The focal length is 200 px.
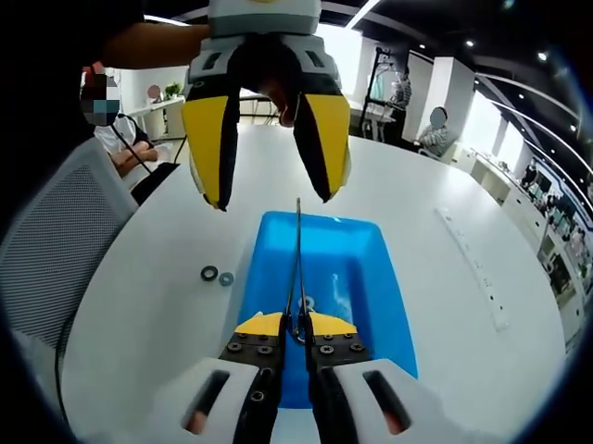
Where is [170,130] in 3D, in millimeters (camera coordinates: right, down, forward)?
(-2191, -1648, 2572)

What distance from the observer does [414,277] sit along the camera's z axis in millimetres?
215

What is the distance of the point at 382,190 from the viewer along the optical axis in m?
0.38

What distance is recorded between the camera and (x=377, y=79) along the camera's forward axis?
1.32m

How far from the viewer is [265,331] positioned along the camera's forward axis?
0.09m

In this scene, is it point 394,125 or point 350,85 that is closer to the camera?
point 394,125

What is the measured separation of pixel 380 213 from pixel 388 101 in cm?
189.7

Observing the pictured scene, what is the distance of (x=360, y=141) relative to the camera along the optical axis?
652mm

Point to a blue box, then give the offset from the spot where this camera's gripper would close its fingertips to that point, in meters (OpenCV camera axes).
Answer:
(371, 306), offset (0.067, 0.016, 0.043)

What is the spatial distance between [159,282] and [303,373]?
17.0 centimetres

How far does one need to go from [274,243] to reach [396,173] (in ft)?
1.36

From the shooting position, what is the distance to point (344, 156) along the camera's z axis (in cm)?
7.2

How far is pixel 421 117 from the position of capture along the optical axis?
3.10 m

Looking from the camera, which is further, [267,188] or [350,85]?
[350,85]

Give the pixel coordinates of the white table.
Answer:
(454, 371)

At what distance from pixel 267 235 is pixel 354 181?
10.18 inches

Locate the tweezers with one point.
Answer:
(296, 264)

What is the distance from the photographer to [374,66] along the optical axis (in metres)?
1.25

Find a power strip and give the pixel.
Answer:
(475,267)

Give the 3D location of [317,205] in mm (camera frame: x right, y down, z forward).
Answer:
(30, -32, 303)

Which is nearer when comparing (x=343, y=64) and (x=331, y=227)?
(x=331, y=227)
